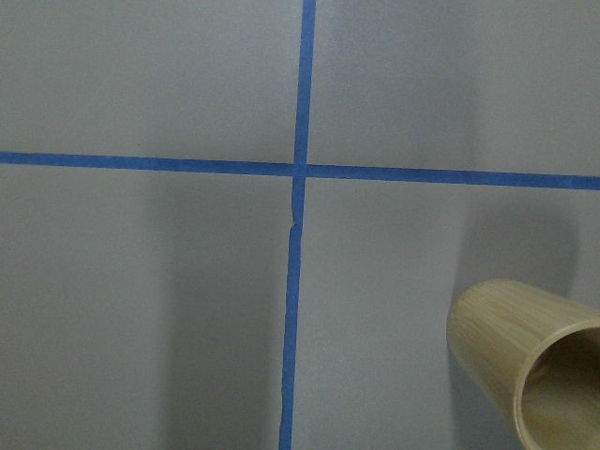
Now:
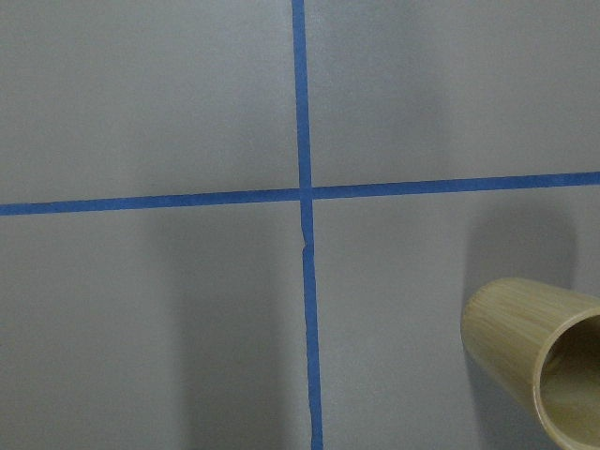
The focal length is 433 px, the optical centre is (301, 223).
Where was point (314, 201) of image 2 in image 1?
[307, 178]
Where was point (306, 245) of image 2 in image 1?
[294, 224]
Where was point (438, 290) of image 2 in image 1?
[427, 285]
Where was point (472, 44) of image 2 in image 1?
[492, 27]
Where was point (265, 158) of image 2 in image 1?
[261, 129]
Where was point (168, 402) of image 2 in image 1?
[137, 372]
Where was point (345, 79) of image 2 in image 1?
[353, 51]
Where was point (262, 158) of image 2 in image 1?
[258, 128]
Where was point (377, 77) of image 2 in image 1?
[387, 53]
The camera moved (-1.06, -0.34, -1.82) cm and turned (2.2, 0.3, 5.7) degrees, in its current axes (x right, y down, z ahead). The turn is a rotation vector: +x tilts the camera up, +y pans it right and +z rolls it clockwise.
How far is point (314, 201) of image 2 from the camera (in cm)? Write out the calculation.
Match in image 1: (307, 178)
Lens distortion: small
Without the rotation = (307, 178) rotated by (-2.2, -0.3, -5.7) degrees = (301, 194)
Parallax in x = 301 - 314 = -13 px
Pixels from centre = 301 - 301 = 0 px
Depth = (focal length * move right - pixels from centre * move ahead) / parallax = (433 * (-1.06) - 0 * (-1.82)) / (-13) = (-458.98 - 0) / (-13) = -458.98 / (-13) = 35.3 cm
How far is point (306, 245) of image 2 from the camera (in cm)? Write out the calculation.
Match in image 1: (294, 224)
Lens distortion: small
Without the rotation = (294, 224) rotated by (-2.2, -0.3, -5.7) degrees = (293, 241)
Parallax in x = 293 - 306 = -13 px
Pixels from centre = 293 - 301 = -8 px
Depth = (focal length * move right - pixels from centre * move ahead) / parallax = (433 * (-1.06) - (-8) * (-1.82)) / (-13) = (-458.98 - 14.56) / (-13) = -473.54 / (-13) = 36.4 cm
